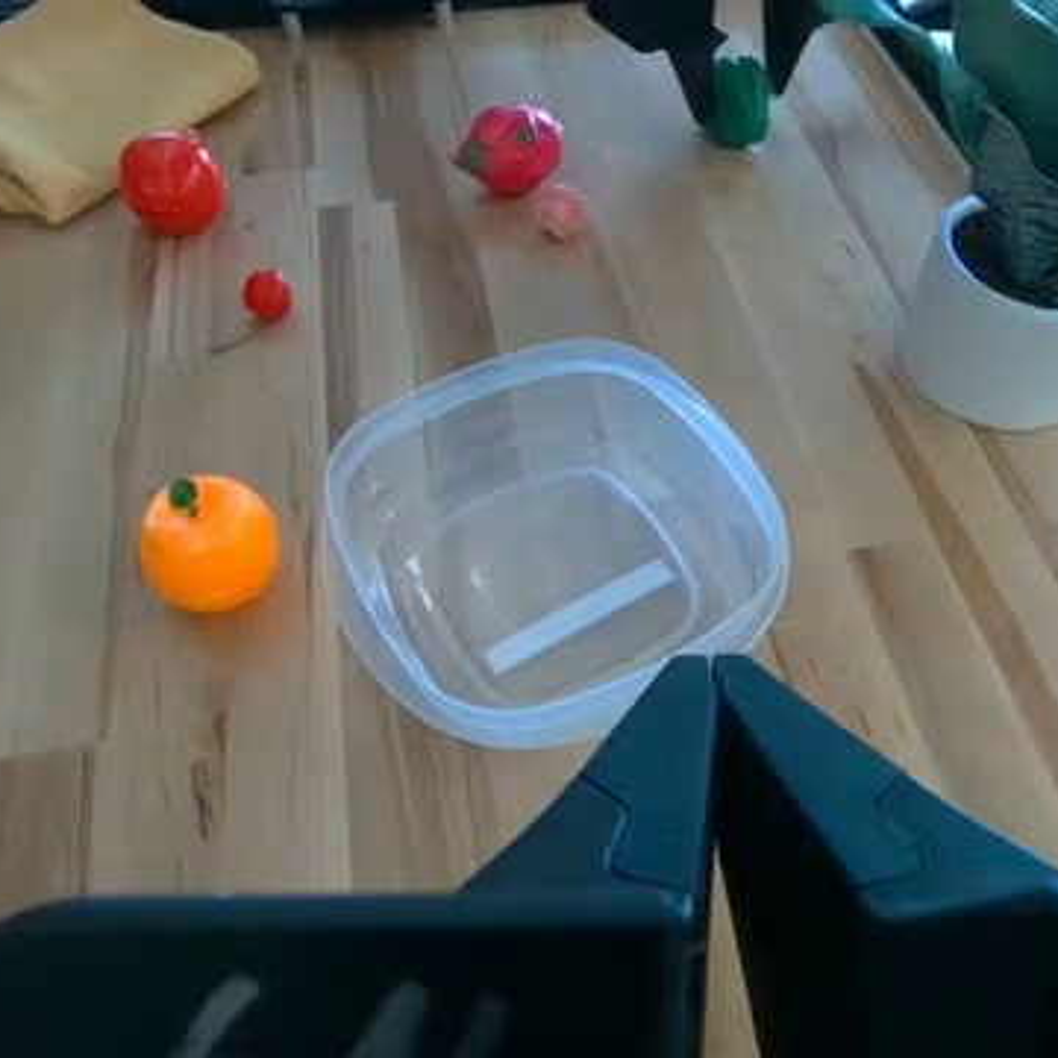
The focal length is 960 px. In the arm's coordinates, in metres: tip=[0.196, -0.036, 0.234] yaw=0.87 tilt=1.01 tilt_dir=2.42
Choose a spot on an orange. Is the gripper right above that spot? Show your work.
Orange: at (210, 527)
Going straight down, the gripper lands at: (629, 1055)
Error right in the image ≈ -0.165 m
Error up in the image ≈ 0.176 m
Image right, in the arm's axes = (cos(yaw), sin(yaw)) = (cos(0.87), sin(0.87)) = (0.645, 0.764)
Image up, in the arm's axes = (-sin(yaw), cos(yaw)) = (-0.764, 0.645)
Move = error right · image right + error up · image up = -0.165 · (0.645, 0.764) + 0.176 · (-0.764, 0.645) = (-0.241, -0.013) m
Goal = tip + move = (0.196, -0.036) + (-0.241, -0.013) = (-0.045, -0.049) m
Length of the move = √((-0.241)² + (-0.013)²) = 0.241 m
Lined up (within 0.02 m)? 0.241 ≥ 0.02, so no
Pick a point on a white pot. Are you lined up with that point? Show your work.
White pot: at (1006, 357)
Going straight down, the gripper lands at: (629, 1055)
Error right in the image ≈ 0.180 m
Error up in the image ≈ 0.288 m
Image right, in the arm's axes = (cos(yaw), sin(yaw)) = (cos(0.87), sin(0.87)) = (0.645, 0.764)
Image up, in the arm's axes = (-sin(yaw), cos(yaw)) = (-0.764, 0.645)
Move = error right · image right + error up · image up = 0.180 · (0.645, 0.764) + 0.288 · (-0.764, 0.645) = (-0.104, 0.323) m
Goal = tip + move = (0.196, -0.036) + (-0.104, 0.323) = (0.092, 0.287) m
Length of the move = √((-0.104)² + 0.323²) = 0.339 m
Lined up (within 0.02 m)? 0.339 ≥ 0.02, so no
